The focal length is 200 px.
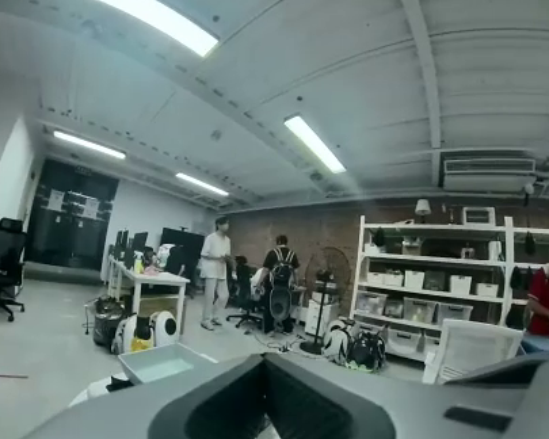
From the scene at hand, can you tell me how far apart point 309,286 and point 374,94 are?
9.857 ft

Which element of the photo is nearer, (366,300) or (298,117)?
(298,117)

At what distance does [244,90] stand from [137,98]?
1345 mm

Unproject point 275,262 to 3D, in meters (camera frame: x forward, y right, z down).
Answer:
(2.880, 0.023, 0.611)

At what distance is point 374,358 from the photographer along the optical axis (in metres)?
1.696

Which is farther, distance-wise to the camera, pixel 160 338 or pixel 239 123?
pixel 239 123

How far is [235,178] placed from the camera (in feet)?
14.040

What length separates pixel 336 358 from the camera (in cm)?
196.9

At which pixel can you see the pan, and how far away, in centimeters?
[156,363], 33.7 centimeters

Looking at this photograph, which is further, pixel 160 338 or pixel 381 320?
pixel 381 320

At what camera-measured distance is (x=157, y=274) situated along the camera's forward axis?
6.480ft

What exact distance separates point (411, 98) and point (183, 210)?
15.808ft

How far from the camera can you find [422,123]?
1.999 meters

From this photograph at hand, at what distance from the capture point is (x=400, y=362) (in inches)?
78.64

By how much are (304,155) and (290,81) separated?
1.374m

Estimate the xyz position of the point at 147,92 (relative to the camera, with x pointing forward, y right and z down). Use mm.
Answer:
(2002, -1447, -1544)

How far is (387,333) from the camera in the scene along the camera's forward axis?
2158mm

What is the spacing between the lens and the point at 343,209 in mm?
3646
